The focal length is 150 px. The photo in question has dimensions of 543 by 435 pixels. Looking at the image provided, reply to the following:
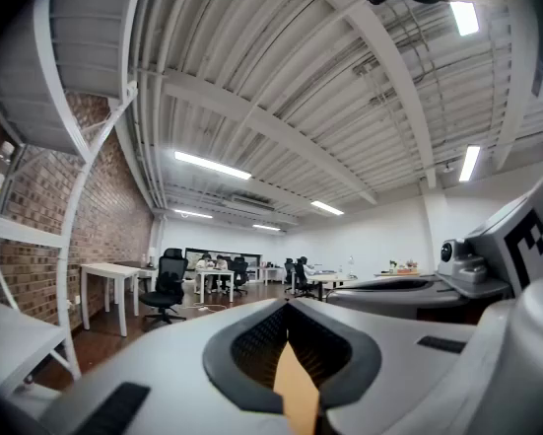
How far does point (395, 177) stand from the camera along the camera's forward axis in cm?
262.9

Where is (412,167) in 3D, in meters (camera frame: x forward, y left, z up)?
(2.199, -2.787, 1.066)

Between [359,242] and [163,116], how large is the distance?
4.813 m

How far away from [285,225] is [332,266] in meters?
2.061

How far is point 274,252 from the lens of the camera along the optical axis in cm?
516.2

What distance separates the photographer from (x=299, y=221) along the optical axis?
5.177 metres

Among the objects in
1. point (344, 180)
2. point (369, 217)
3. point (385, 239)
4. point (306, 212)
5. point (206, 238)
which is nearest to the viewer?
point (344, 180)

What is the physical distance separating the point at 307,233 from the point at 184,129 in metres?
4.320

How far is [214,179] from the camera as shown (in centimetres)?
284.3

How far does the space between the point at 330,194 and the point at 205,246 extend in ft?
12.471

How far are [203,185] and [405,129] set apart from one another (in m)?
4.190

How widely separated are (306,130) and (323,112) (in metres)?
0.361

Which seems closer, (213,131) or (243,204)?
(213,131)

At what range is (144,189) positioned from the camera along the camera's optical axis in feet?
9.159

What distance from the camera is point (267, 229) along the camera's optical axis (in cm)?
497.4

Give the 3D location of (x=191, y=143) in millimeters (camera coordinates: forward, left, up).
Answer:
(2211, 1327, 1237)

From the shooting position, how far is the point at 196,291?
3.311 metres

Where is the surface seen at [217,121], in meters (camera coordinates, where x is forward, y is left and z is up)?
(1.837, 0.757, 1.328)

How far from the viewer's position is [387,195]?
3237 millimetres

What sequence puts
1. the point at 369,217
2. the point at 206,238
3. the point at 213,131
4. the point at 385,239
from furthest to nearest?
the point at 206,238 > the point at 369,217 > the point at 385,239 > the point at 213,131

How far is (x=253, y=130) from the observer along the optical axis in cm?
200.3

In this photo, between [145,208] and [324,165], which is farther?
[145,208]

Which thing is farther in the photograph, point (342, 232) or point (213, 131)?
point (342, 232)
